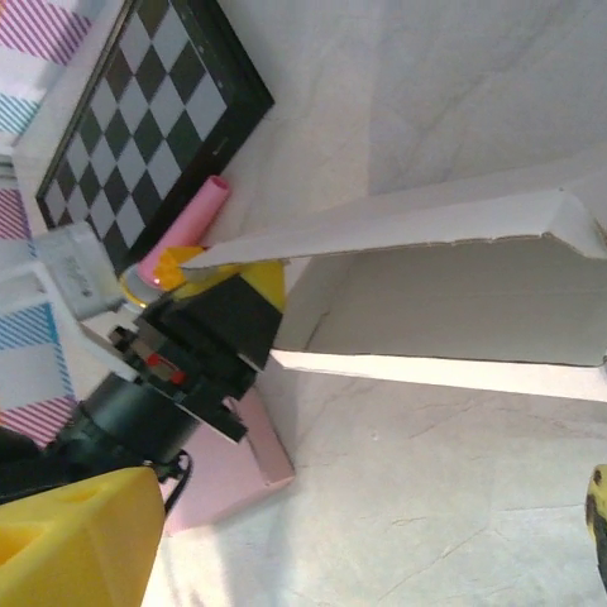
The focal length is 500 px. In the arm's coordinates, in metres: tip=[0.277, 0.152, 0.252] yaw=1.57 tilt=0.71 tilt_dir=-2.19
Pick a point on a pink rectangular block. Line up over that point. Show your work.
Pink rectangular block: pixel (234, 474)
Where the gripper would land: (553, 376)
Error right in the image: about -0.301 m
Error up in the image: about -0.142 m
Image right, in the arm's axes = (cos(yaw), sin(yaw)) = (cos(1.57), sin(1.57)) = (0.001, 1.000)
Image up, in the arm's axes = (-sin(yaw), cos(yaw)) = (-1.000, 0.001)
Move = error right * image right + error up * image up = -0.301 * (0.001, 1.000) + (-0.142) * (-1.000, 0.001) = (0.142, -0.301) m
New position = tip + move = (0.277, 0.152) + (0.142, -0.301) = (0.419, -0.149) m
Length of the move = sqrt(0.142^2 + (-0.301)^2) = 0.333 m
Already lined up (within 0.02 m)? 0.333 >= 0.02, so no
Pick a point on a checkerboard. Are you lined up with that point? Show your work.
Checkerboard: pixel (175, 100)
Where the gripper would land: (553, 376)
Error right in the image: about -0.349 m
Error up in the image: about 0.195 m
Image right, in the arm's axes = (cos(yaw), sin(yaw)) = (cos(1.57), sin(1.57)) = (0.001, 1.000)
Image up, in the arm's axes = (-sin(yaw), cos(yaw)) = (-1.000, 0.001)
Move = error right * image right + error up * image up = -0.349 * (0.001, 1.000) + 0.195 * (-1.000, 0.001) = (-0.195, -0.349) m
New position = tip + move = (0.277, 0.152) + (-0.195, -0.349) = (0.082, -0.197) m
Length of the move = sqrt((-0.195)^2 + (-0.349)^2) = 0.400 m
Lined up (within 0.02 m)? 0.400 >= 0.02, so no
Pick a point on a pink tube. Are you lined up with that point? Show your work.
Pink tube: pixel (195, 220)
Where the gripper would land: (553, 376)
Error right in the image: about -0.357 m
Error up in the image: about 0.090 m
Image right, in the arm's axes = (cos(yaw), sin(yaw)) = (cos(1.57), sin(1.57)) = (0.001, 1.000)
Image up, in the arm's axes = (-sin(yaw), cos(yaw)) = (-1.000, 0.001)
Move = error right * image right + error up * image up = -0.357 * (0.001, 1.000) + 0.090 * (-1.000, 0.001) = (-0.090, -0.357) m
New position = tip + move = (0.277, 0.152) + (-0.090, -0.357) = (0.187, -0.205) m
Length of the move = sqrt((-0.090)^2 + (-0.357)^2) = 0.368 m
Lined up (within 0.02 m)? 0.368 >= 0.02, so no
